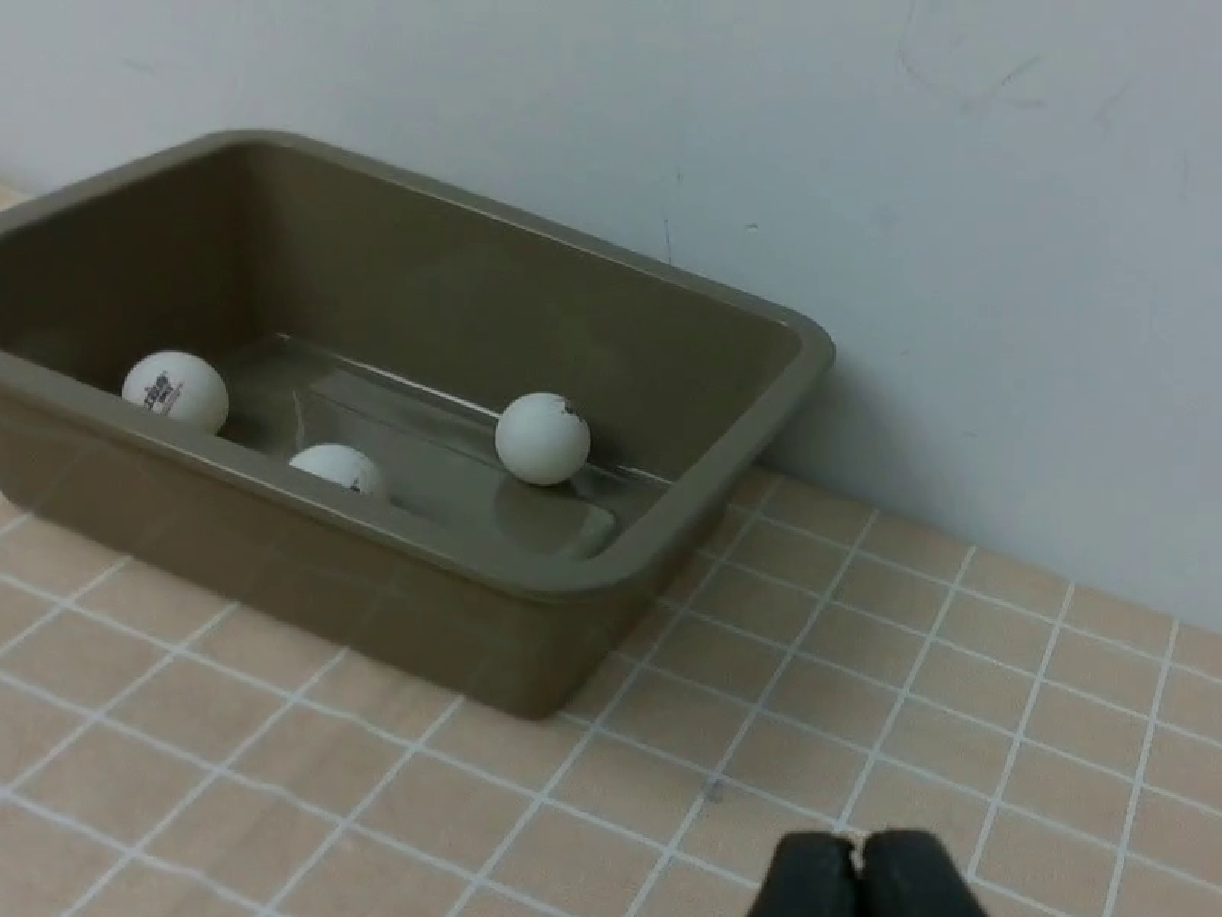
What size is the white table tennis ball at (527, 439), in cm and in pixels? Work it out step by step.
Real size ~ 3.9 cm
Endpoints: (495, 439), (588, 439)
Apparent size = 588 - 495 = 93 px
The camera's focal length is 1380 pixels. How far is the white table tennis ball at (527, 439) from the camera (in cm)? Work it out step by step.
Distance = focal length * real size / apparent size = 1380 * 3.9 / 93 = 57.9 cm
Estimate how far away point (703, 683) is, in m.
0.529
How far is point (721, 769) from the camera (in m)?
0.495
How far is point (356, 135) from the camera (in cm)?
66.4
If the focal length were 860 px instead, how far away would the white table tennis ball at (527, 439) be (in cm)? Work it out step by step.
Distance = focal length * real size / apparent size = 860 * 3.9 / 93 = 36.1 cm
